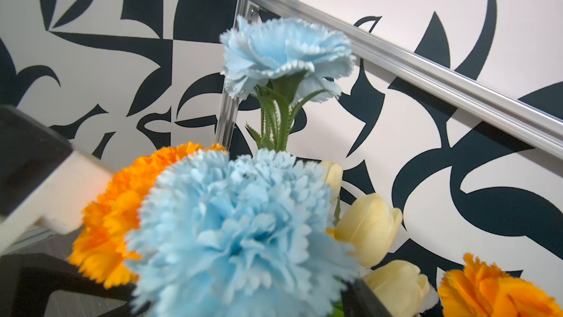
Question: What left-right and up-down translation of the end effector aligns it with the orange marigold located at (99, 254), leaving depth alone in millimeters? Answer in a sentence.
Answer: Lining up the fingers on the orange marigold located at (99, 254) means moving them 71 mm left and 20 mm up.

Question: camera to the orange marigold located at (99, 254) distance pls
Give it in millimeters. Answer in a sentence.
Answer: From where the picture was taken, the orange marigold located at (99, 254) is about 82 mm away.

